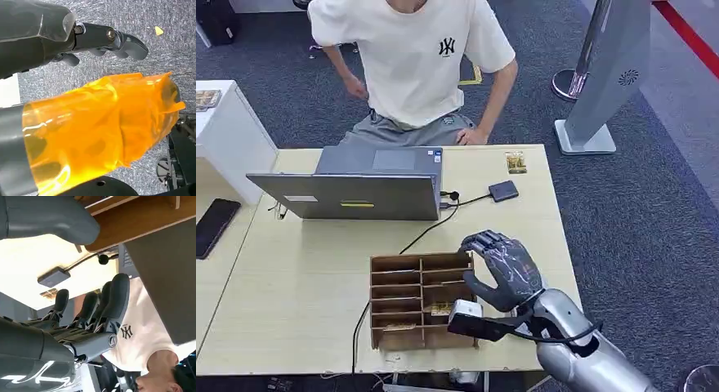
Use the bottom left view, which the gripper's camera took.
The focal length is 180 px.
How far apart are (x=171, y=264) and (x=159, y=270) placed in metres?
0.025

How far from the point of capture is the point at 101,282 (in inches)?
23.21

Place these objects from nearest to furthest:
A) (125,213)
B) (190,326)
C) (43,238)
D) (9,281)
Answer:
(125,213)
(190,326)
(43,238)
(9,281)

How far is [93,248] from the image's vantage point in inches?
6.80

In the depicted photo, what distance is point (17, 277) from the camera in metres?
0.421

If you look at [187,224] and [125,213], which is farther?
[187,224]

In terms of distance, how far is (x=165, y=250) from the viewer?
326mm

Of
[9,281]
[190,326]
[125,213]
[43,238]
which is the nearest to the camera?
[125,213]

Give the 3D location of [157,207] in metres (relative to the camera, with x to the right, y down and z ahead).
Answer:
(0.061, -0.089, 0.181)

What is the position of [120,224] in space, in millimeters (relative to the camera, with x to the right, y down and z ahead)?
(23, -70, 180)

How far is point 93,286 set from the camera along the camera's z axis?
1.961ft

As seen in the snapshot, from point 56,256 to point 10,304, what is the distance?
1285 mm

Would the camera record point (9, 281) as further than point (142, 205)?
Yes

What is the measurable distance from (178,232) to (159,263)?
8.7 cm

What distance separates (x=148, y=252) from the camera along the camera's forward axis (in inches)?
12.95

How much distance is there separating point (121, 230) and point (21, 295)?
422mm

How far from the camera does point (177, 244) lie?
32.9 cm

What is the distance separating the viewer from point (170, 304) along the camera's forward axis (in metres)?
0.271

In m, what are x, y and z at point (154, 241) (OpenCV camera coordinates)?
(0.109, -0.101, 0.341)

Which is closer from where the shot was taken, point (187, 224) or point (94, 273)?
point (187, 224)

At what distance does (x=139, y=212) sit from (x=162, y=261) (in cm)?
15.3

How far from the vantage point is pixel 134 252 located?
333 millimetres

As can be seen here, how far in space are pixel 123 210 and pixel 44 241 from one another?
0.639 ft
